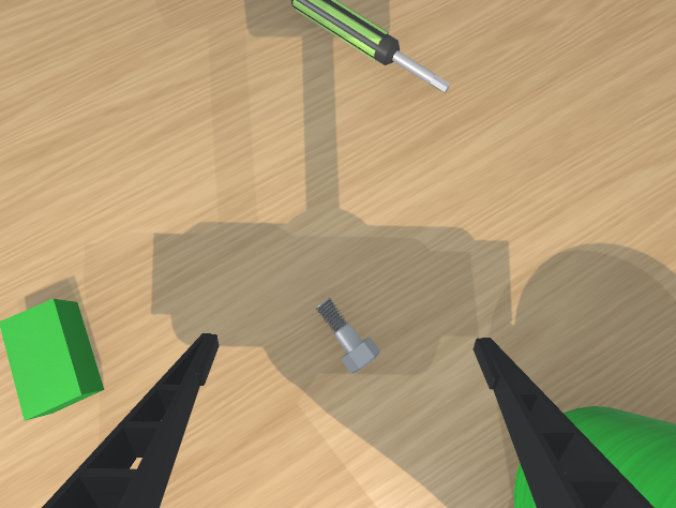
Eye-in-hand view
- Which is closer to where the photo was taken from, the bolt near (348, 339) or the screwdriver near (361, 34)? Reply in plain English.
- Of the bolt near (348, 339) and the screwdriver near (361, 34), the one in front from the camera's view is the bolt.
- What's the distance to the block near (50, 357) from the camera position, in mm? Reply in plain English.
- In this image, the depth of the block near (50, 357) is roughly 173mm.
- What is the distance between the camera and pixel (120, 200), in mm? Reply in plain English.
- From the lens, pixel (120, 200) is about 208mm away.
